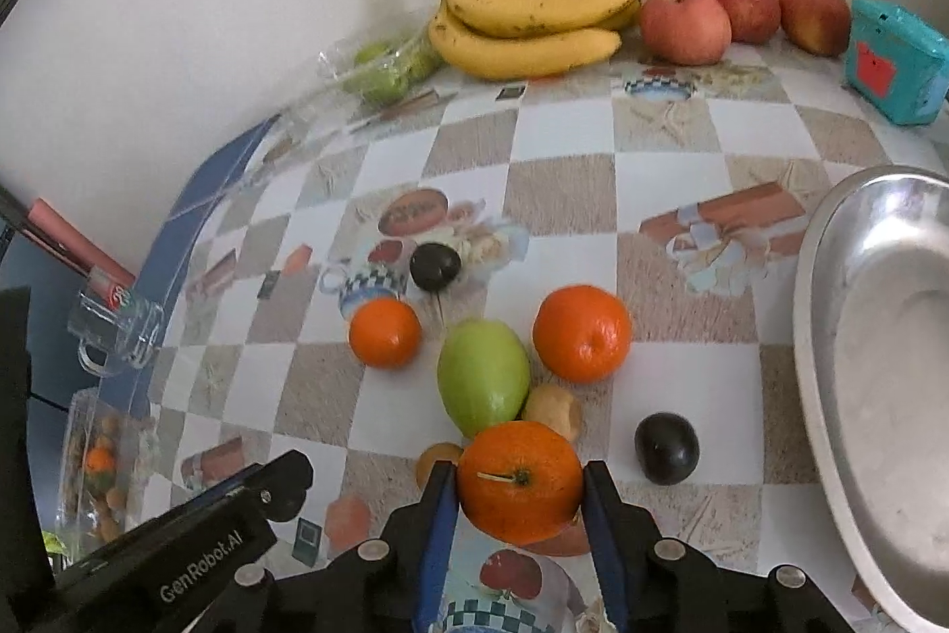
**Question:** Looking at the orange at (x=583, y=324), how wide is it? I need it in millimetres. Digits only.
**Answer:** 38

